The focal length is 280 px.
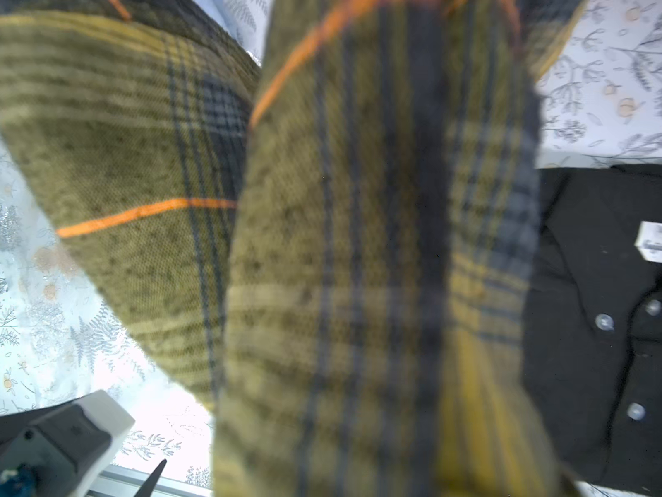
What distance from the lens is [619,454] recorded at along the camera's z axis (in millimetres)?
232

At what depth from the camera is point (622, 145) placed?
0.242 meters

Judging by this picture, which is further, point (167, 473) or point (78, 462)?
point (167, 473)

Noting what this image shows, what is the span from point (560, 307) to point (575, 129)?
136 mm

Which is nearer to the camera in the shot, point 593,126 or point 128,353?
point 593,126

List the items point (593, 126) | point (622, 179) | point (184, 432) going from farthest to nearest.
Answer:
point (184, 432) > point (593, 126) > point (622, 179)

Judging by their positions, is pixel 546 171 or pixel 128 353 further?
pixel 128 353

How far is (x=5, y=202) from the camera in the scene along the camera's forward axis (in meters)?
0.327

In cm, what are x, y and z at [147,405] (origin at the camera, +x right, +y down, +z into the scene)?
(-22.1, 17.6, 31.6)

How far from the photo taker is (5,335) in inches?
13.35

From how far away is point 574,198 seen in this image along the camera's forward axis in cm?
21.8

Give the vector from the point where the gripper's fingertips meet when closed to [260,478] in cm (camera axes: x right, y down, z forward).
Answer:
(-0.6, -1.2, -4.5)

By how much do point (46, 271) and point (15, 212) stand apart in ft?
0.273

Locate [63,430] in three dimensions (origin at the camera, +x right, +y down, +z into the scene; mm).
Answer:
(-122, 77, 117)

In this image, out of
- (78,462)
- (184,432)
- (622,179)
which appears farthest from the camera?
(184,432)

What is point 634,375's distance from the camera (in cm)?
22.9

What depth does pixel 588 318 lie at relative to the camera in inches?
8.86

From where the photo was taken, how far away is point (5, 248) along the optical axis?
33.1cm

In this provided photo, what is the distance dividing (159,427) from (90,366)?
0.374 feet

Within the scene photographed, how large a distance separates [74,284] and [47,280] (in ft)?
0.138

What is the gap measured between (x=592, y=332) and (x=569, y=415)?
65mm

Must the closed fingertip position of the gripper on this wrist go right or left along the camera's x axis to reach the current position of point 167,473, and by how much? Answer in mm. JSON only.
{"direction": "left", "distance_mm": 191}

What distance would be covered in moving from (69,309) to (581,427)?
539mm

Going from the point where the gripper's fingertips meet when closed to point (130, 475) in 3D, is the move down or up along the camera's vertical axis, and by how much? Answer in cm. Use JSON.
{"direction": "down", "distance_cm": 21.2}

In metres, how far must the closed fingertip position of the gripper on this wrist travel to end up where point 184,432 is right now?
0.311

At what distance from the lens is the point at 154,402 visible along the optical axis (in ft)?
1.033

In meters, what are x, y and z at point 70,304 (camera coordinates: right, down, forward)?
(-0.327, 0.065, 0.323)
